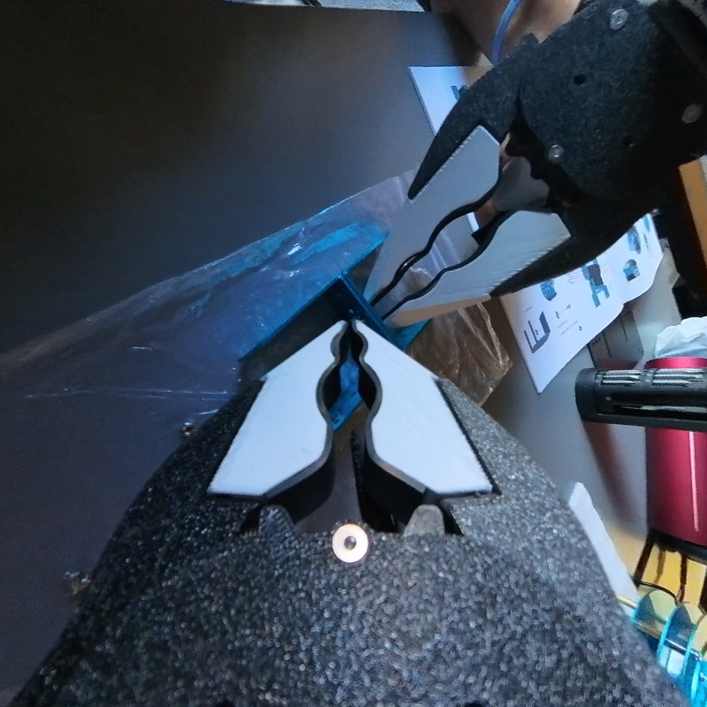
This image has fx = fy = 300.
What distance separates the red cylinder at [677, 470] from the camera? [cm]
33.1 centimeters.
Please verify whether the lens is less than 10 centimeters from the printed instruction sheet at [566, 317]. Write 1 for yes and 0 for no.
0
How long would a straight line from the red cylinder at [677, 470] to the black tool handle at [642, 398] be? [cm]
16.1 centimeters.
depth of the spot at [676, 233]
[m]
0.722 meters.
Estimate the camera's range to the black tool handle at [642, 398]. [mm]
258 millimeters.
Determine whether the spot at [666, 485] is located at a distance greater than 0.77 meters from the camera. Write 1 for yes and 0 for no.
0
